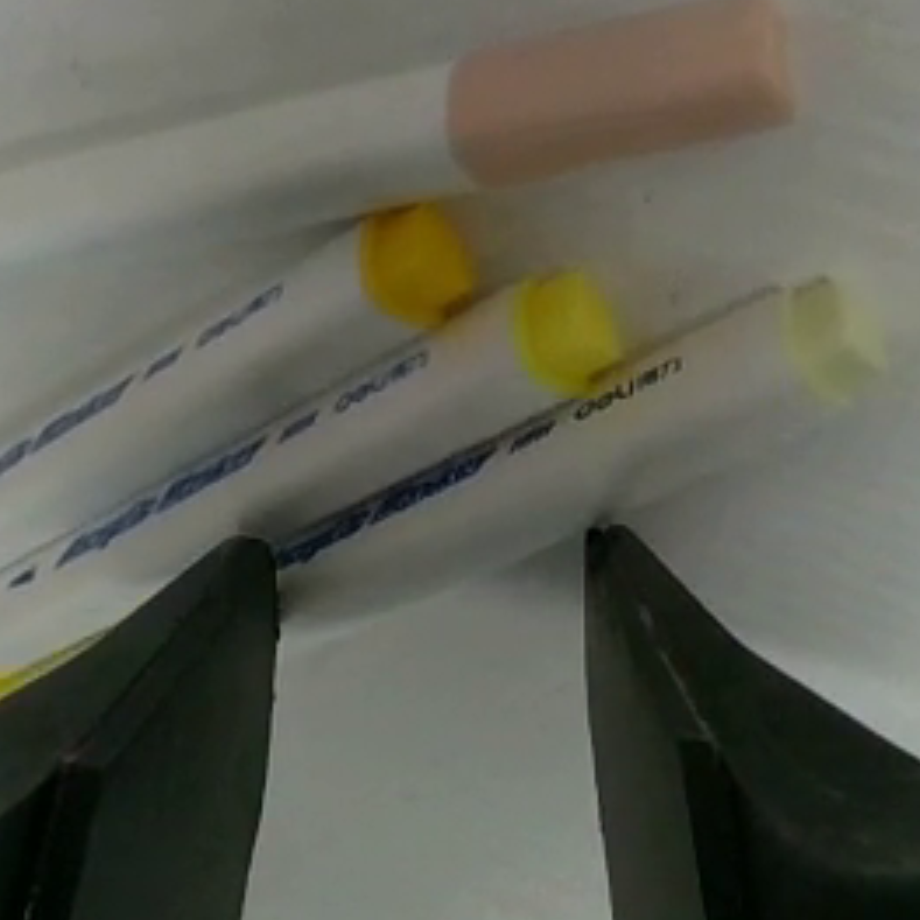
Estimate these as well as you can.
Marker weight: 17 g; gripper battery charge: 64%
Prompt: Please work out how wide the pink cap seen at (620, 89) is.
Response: 1.2 cm

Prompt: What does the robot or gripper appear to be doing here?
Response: It seems to be reaching to pick up one of the markers.

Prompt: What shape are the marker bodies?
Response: They are long and thin, like straight rods.

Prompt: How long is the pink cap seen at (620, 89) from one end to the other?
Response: 3.1 cm

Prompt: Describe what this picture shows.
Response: Several white markers with coloured ends lie side by side on a pale surface, with two dark gripper fingers reaching in from the bottom.

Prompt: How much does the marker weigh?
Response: The marker weighs 17 g.

